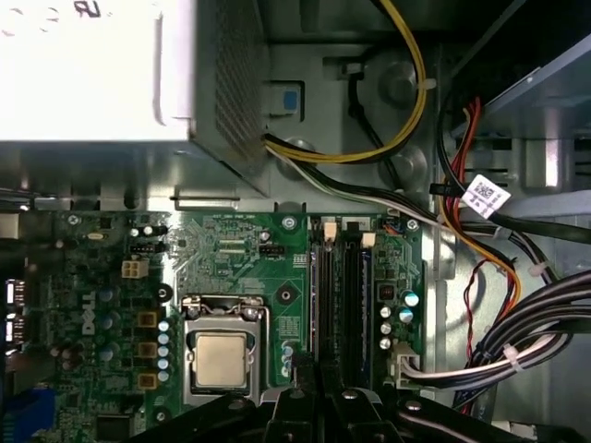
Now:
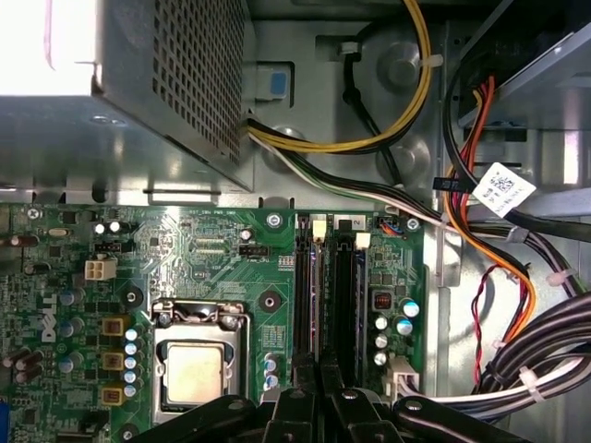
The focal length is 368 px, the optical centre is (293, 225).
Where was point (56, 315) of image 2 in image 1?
[95, 310]
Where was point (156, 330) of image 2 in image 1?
[185, 322]
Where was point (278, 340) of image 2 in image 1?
[294, 329]
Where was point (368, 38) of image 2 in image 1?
[370, 59]
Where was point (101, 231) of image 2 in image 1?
[135, 234]
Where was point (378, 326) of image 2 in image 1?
[382, 314]
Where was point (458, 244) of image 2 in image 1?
[452, 241]
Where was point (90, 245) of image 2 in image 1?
[124, 248]
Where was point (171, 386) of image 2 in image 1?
[199, 371]
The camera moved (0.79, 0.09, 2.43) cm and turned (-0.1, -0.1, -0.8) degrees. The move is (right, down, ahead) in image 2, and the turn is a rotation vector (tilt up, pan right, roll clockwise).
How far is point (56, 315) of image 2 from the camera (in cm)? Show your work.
In image 1: (95, 310)
Lens distortion: small
With the camera's turn undone = (95, 310) rotated by (0.1, 0.1, 0.8) degrees = (95, 306)
Parallax in x = 95 - 56 = 39 px
Pixels from centre = 95 - 293 = -198 px
Depth = (focal length * move right - pixels from centre * move ahead) / parallax = (368 * 0.79 - (-198) * 2.43) / 39 = (290.72 - (-481.14)) / 39 = 771.86 / 39 = 19.8 cm
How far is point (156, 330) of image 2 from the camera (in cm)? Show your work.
In image 1: (185, 322)
Lens distortion: small
With the camera's turn undone = (185, 322) rotated by (0.1, 0.1, 0.8) degrees = (184, 320)
Parallax in x = 184 - 156 = 28 px
Pixels from centre = 184 - 293 = -109 px
Depth = (focal length * move right - pixels from centre * move ahead) / parallax = (368 * 0.79 - (-109) * 2.43) / 28 = (290.72 - (-264.87)) / 28 = 555.59 / 28 = 19.8 cm
